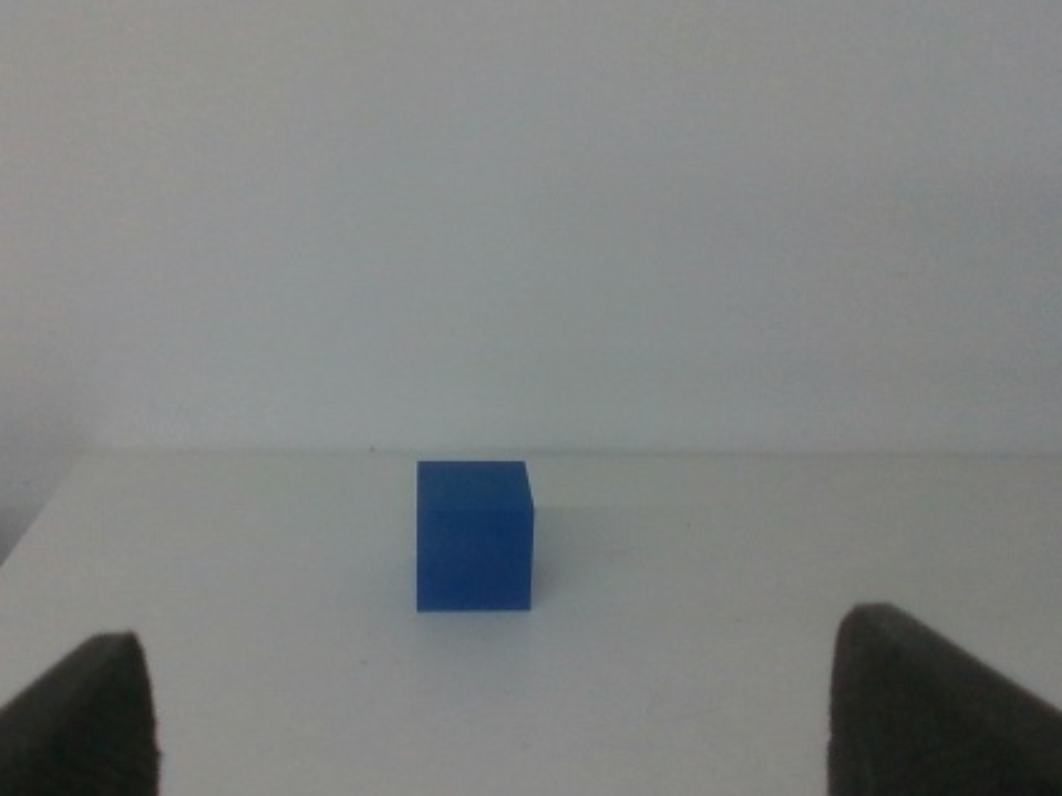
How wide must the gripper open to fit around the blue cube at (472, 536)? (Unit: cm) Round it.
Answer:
About 5 centimetres, judging by the image.
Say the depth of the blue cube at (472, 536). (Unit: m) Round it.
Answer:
It's about 0.48 metres away.
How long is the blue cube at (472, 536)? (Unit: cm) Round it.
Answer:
Somewhere around 7 centimetres.
